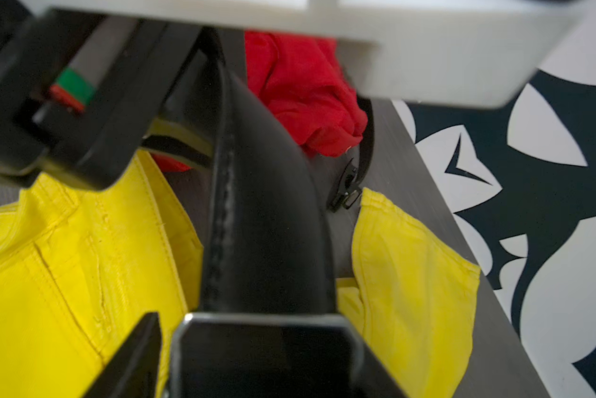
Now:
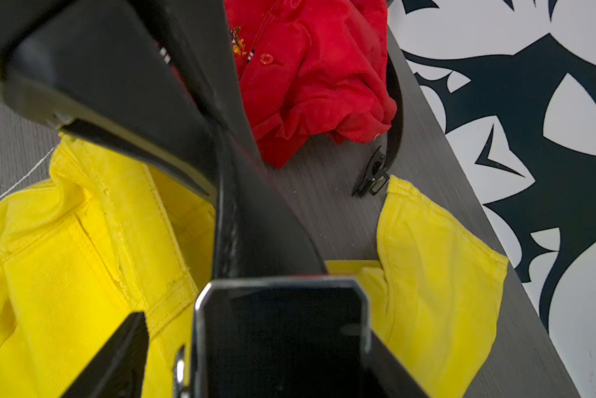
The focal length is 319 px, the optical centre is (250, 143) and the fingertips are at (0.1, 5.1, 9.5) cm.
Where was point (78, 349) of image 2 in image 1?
out of view
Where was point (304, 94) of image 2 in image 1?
[272, 108]
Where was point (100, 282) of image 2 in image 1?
[58, 323]
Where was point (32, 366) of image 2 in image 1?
out of view
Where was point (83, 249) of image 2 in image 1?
[41, 284]
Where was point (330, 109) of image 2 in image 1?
[300, 123]
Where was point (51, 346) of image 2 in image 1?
out of view
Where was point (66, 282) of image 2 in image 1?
[16, 322]
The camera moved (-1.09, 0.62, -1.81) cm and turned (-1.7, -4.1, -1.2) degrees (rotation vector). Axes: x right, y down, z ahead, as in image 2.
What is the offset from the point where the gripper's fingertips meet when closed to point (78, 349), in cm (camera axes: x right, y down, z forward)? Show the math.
In image 1: out of view, so can't triangulate
Depth ≈ 22.7 cm
Right of the camera ≈ -12.2 cm
Down from the camera ≈ 13.7 cm
From the fingertips = (right, down, depth) - fingertips = (-12.2, 13.7, 22.7) - (0.1, 5.1, 9.5) = (-12.3, 8.6, 13.2) cm
Would the fingertips close on that exact spot? no
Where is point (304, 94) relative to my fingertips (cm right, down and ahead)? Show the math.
In image 1: (272, 108)
Lens distortion: small
Corrected for the turn = (272, 108) rotated by (1.7, 4.1, 1.2) degrees = (296, 99)
Shift in x = 296 - 304 = -8 px, too small to triangulate
Depth ≈ 33.8 cm
Right of the camera ≈ 5.7 cm
Down from the camera ≈ -4.8 cm
From the fingertips = (right, down, depth) - fingertips = (5.7, -4.8, 33.8) - (0.1, 5.1, 9.5) = (5.6, -9.9, 24.3) cm
Would the fingertips close on that exact spot? no
